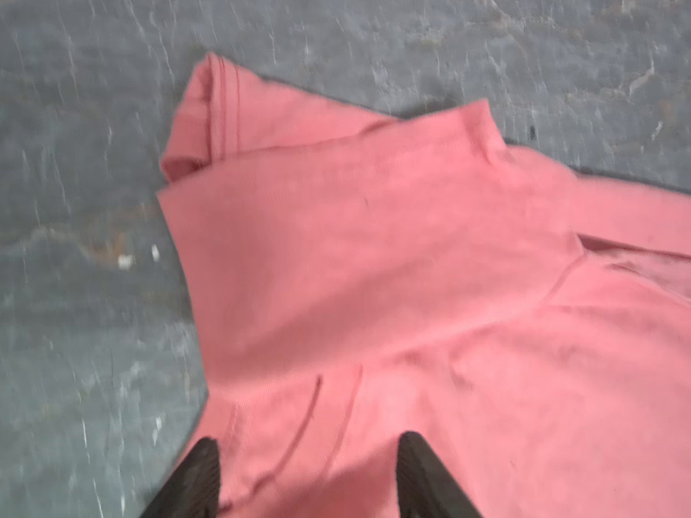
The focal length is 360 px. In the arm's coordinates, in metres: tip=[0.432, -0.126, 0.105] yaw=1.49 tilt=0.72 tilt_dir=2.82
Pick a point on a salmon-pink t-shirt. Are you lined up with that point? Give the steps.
Salmon-pink t-shirt: at (437, 282)
Going straight down, the gripper lands at: (269, 409)
Offset right in the picture ≈ 0.087 m
Offset up in the picture ≈ 0.059 m
Picture right, in the arm's axes = (cos(yaw), sin(yaw)) = (cos(1.49), sin(1.49)) = (0.081, 0.997)
Picture up, in the arm's axes = (-sin(yaw), cos(yaw)) = (-0.997, 0.081)
Move = offset right × picture right + offset up × picture up = 0.087 × (0.081, 0.997) + 0.059 × (-0.997, 0.081) = (-0.052, 0.092) m
Target = tip + move = (0.432, -0.126) + (-0.052, 0.092) = (0.380, -0.034) m
Length of the move = √((-0.052)² + 0.092²) = 0.106 m
Lined up (within 0.02 m)? 0.106 ≥ 0.02, so no
